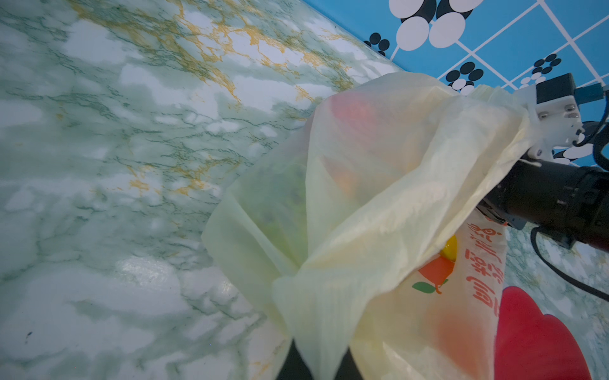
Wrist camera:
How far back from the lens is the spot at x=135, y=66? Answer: Approximately 198mm.
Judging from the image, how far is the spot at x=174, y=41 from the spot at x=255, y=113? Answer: Approximately 106mm.
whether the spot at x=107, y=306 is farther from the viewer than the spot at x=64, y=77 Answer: No.
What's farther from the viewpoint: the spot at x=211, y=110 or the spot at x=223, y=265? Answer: The spot at x=211, y=110.
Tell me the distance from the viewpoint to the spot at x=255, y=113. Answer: Approximately 235mm.
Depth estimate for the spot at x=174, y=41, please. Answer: Approximately 223mm.
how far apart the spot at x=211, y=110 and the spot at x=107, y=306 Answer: Approximately 165mm.
